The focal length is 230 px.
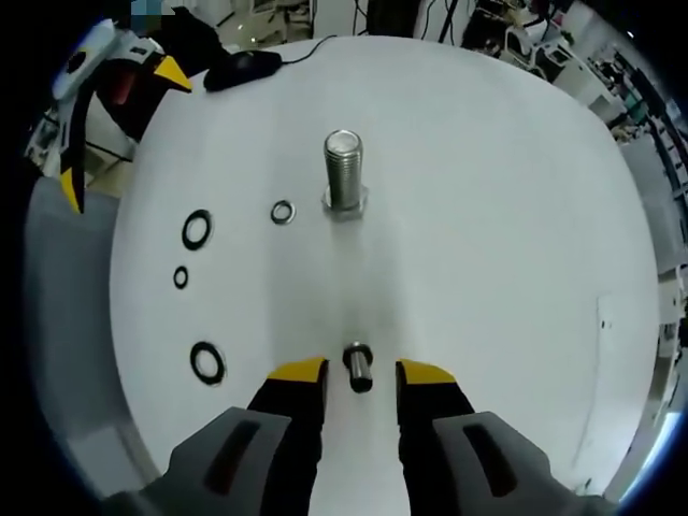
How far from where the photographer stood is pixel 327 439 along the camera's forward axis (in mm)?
130

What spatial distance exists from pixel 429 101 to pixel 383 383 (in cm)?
26.8

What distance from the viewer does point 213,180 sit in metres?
0.17

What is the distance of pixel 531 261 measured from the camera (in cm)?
15.7

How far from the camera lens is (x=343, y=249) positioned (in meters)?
0.16

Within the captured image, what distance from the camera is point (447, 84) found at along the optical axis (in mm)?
199

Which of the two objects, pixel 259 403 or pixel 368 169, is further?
pixel 368 169

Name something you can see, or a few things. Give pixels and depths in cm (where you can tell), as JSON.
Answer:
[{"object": "large bolt", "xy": [344, 171], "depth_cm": 10.9}, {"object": "small bolt", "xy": [356, 368]}]

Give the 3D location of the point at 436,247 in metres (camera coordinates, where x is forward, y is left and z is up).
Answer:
(0.158, -0.062, 0.011)

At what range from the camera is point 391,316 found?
0.488ft

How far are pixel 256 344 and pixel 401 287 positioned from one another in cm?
11.0

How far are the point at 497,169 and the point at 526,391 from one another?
0.21m

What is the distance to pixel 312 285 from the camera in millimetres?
152

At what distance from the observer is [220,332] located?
5.69 inches

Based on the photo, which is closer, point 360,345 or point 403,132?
point 360,345

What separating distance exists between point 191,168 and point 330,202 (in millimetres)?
156

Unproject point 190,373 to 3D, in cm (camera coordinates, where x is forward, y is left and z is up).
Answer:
(13.7, 13.3, -9.1)

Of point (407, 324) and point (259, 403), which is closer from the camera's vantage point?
point (259, 403)
